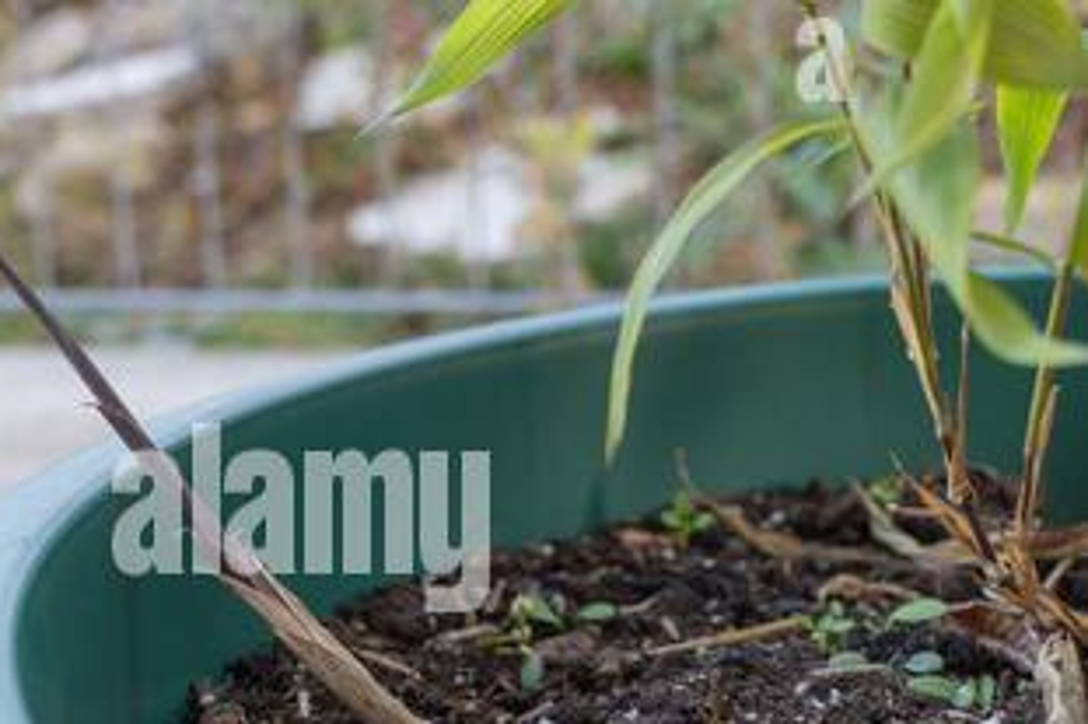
Input: For this image, determine the depth of the green bamboo leaf at pixel (680,239). Tell me briefly.
Output: Around 84 cm.
Input: the small green seedling at pixel (540,624) further than 200 cm from cam
Answer yes or no.
Output: No
Input: Depth estimate for pixel (956,645), please. Tell me briefly.
Output: 100 cm or so.
